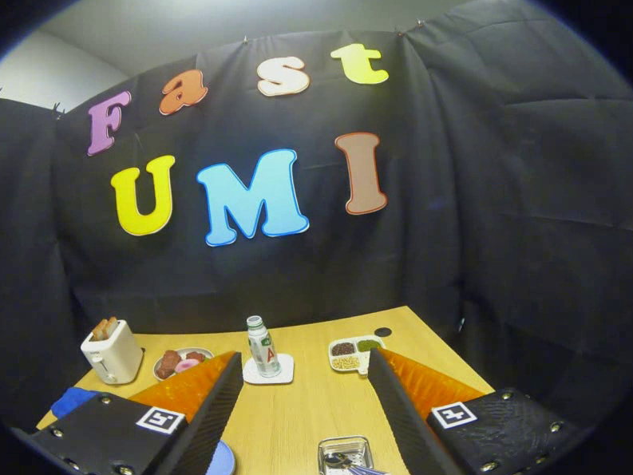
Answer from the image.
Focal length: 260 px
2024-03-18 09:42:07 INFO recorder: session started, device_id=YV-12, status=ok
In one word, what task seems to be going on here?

Manipulation

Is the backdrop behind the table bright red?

No, the backdrop is black.

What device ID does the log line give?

The device ID in the log line is YV-12.

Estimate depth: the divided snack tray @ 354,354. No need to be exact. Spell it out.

six hundred twenty-one millimetres

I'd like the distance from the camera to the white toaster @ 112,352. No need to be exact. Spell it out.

four hundred eighty-six millimetres

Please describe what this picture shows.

A two-fingered gripper with orange inner pads faces a wooden table holding a white toaster, a plate of food, a bottle, a divided tray and a clear container, with colorful letters spelling "Fast UMI" on a black curtain behind.

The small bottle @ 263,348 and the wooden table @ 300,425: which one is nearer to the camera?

the wooden table

